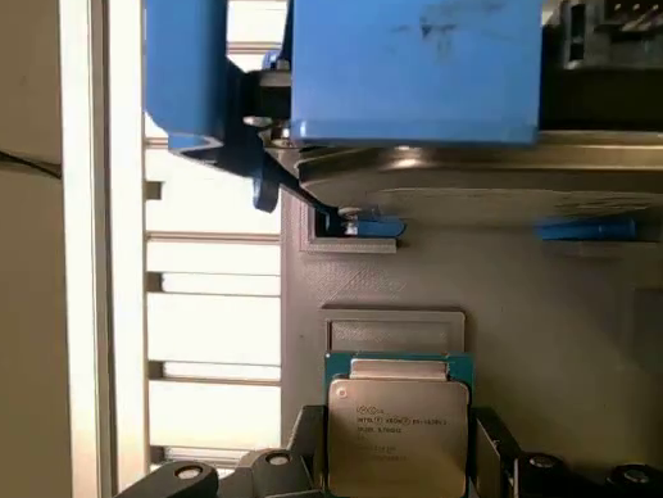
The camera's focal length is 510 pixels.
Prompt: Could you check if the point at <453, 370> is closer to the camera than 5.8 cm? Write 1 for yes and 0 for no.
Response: 0

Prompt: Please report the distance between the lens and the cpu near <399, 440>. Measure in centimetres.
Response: 13.6 cm

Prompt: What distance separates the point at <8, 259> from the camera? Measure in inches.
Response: 41.1 in

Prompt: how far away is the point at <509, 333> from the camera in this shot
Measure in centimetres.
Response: 19.8 cm

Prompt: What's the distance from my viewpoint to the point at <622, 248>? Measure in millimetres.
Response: 166 mm

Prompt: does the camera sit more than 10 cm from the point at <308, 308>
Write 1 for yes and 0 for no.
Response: 1

